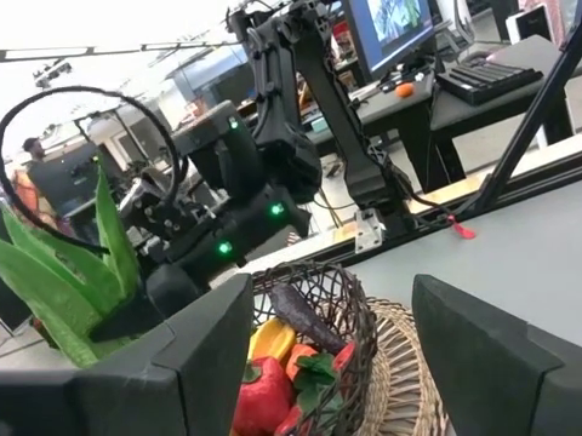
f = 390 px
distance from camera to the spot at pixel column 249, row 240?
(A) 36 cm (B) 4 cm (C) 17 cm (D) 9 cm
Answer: (A) 36 cm
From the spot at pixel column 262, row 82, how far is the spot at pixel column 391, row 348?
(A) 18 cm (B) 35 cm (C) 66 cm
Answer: (B) 35 cm
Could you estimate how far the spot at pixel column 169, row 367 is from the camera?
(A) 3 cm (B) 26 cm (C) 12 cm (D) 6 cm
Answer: (D) 6 cm
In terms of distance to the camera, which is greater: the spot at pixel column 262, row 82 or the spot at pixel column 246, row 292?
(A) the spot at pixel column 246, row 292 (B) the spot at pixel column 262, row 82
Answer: (B) the spot at pixel column 262, row 82
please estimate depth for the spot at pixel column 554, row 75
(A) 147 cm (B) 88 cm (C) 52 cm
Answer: (C) 52 cm
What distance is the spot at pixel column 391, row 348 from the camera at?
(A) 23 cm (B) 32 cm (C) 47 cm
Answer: (C) 47 cm
